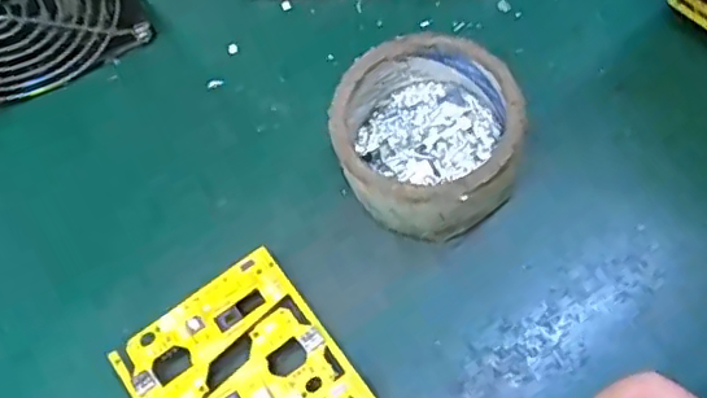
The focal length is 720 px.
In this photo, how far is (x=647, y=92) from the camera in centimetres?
35.9

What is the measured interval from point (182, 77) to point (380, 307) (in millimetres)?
168

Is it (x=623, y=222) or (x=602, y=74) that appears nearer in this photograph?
(x=623, y=222)

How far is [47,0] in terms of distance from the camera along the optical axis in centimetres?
35.9

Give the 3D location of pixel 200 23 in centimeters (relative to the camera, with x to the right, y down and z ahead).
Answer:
(-8.2, -9.6, 41.1)

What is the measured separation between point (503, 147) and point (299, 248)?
4.33 inches

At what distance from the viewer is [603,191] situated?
34.0cm

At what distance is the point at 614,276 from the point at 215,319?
180 mm

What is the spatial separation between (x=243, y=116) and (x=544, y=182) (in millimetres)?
159

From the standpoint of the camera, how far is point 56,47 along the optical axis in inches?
15.05

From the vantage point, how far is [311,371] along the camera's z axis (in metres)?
0.31

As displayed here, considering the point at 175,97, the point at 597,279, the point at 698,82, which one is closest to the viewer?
the point at 597,279

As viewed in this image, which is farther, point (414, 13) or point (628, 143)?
point (414, 13)

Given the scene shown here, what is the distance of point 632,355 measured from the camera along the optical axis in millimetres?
307

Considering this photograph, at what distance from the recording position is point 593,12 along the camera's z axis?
38.2cm

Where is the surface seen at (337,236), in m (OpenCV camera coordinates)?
(-0.006, 0.018, 0.349)

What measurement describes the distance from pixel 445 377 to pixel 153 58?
23.1 cm

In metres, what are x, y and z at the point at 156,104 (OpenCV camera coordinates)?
(-0.101, -0.049, 0.393)

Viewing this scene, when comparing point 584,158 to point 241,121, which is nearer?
point 584,158

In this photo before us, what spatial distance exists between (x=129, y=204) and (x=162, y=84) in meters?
0.07

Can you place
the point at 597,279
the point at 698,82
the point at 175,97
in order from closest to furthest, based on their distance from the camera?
the point at 597,279 < the point at 698,82 < the point at 175,97

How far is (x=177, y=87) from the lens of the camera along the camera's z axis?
0.40 meters

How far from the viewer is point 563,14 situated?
0.38 meters
